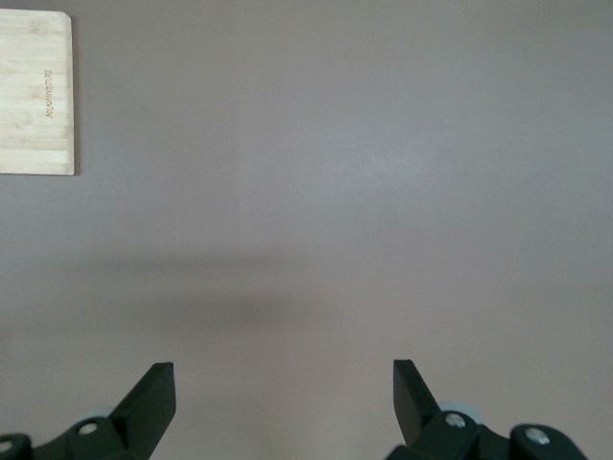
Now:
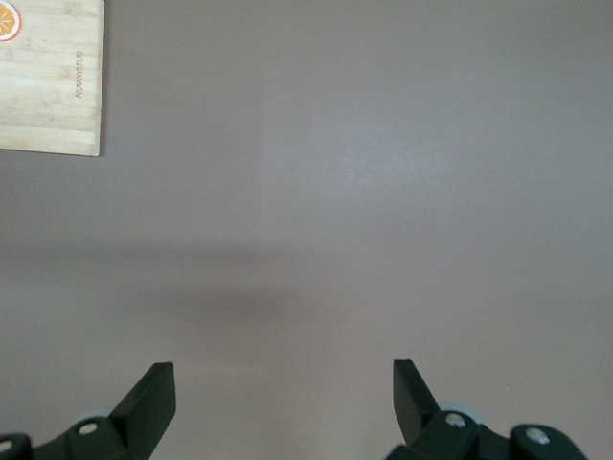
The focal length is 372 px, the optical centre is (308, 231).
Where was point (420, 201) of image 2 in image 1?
[404, 202]
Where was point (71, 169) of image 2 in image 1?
[47, 189]
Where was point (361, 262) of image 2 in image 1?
[347, 267]
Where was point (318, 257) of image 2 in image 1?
[302, 265]
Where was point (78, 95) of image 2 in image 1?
[48, 114]
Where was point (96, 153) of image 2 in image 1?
[71, 172]
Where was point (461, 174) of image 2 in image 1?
[443, 172]
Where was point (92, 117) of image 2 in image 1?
[64, 136]
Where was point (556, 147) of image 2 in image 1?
[538, 138]
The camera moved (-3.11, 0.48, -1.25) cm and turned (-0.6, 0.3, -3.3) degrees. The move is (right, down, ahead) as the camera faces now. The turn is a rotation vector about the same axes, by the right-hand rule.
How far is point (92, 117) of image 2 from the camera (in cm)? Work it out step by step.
Same point in image 1: (64, 136)
Lens distortion: small
Without the rotation = (64, 136) rotated by (0.6, -0.3, 3.3) degrees = (67, 117)
Shift in x = 67 − 92 = -25 px
Pixels from centre = 67 − 308 = -241 px
Depth = (focal length × move right − pixels from centre × move ahead) / shift = (372 × (-3.11) − (-241) × (-1.25)) / (-25) = (-1156.92 − 301.25) / (-25) = -1458.17 / (-25) = 58.3 cm
